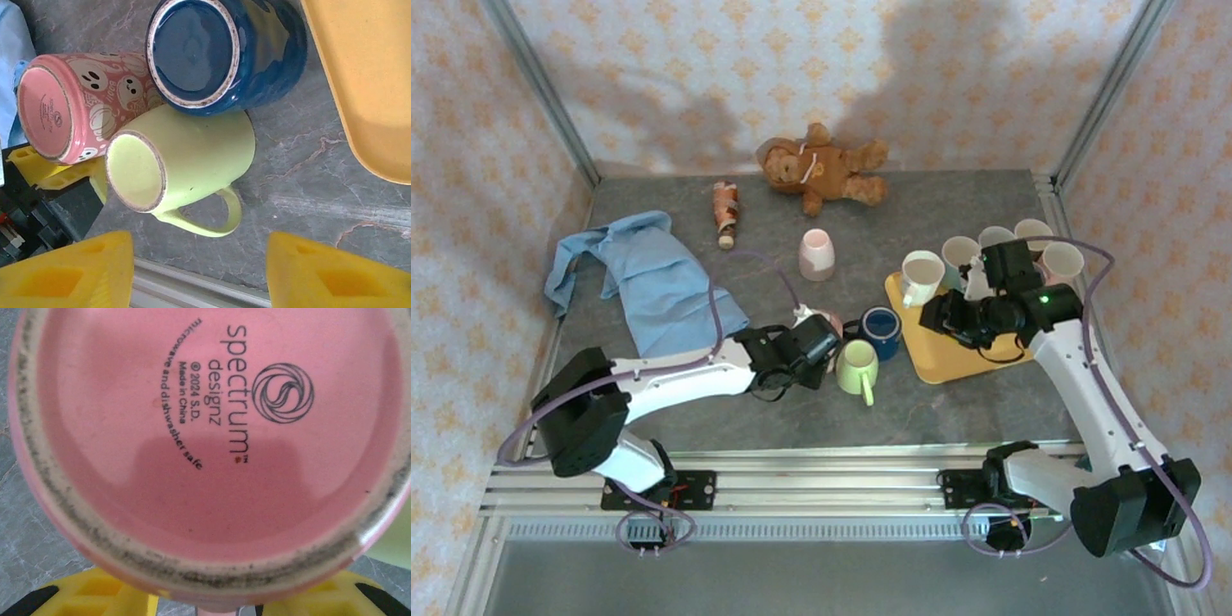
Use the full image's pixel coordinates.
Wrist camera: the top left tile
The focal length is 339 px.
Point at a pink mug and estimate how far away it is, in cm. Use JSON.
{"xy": [80, 110], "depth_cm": 23.4}
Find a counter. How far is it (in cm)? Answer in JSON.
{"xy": [335, 174], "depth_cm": 25.2}
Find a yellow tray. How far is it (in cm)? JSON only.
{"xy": [387, 46], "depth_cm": 21.6}
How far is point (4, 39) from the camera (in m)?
0.41
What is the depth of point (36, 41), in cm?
44.9
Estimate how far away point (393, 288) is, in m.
0.06
